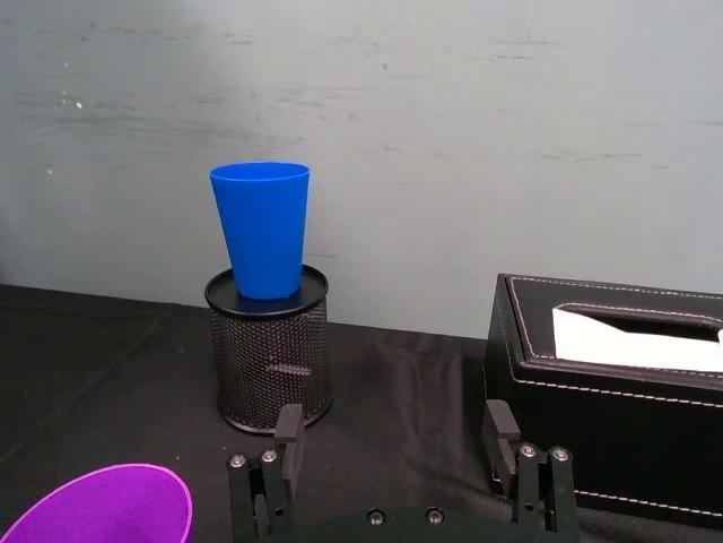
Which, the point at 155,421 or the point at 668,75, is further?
the point at 668,75

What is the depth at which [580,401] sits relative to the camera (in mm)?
233

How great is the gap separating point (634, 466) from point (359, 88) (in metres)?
0.573

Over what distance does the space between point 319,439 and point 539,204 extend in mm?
524

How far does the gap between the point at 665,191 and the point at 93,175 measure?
923 millimetres

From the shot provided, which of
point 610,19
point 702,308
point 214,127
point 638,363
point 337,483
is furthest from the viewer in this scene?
point 214,127

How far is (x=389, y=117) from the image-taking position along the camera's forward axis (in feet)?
2.161

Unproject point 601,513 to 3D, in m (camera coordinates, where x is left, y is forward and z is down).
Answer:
(-0.141, 0.257, 0.141)

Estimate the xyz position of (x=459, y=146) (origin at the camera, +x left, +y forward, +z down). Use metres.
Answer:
(-0.146, 0.660, -0.186)

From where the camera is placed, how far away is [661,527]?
0.821ft

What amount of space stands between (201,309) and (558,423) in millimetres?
366

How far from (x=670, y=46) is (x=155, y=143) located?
0.761 meters

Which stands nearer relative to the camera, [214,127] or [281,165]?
[281,165]

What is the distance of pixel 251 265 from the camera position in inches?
11.21

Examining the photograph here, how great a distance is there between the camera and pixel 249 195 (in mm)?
260

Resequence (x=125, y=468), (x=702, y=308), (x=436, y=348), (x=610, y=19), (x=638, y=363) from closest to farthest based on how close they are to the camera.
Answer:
(x=125, y=468) < (x=638, y=363) < (x=702, y=308) < (x=436, y=348) < (x=610, y=19)

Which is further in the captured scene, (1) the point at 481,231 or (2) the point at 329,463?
(1) the point at 481,231

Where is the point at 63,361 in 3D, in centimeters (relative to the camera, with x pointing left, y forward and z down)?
(25.9, 38.5, 7.8)

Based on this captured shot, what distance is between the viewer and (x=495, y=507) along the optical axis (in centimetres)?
26.3

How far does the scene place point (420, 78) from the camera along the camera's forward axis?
63.1 centimetres

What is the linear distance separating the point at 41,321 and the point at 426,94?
552 millimetres

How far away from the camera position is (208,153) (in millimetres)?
724

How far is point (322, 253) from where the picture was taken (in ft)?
2.511
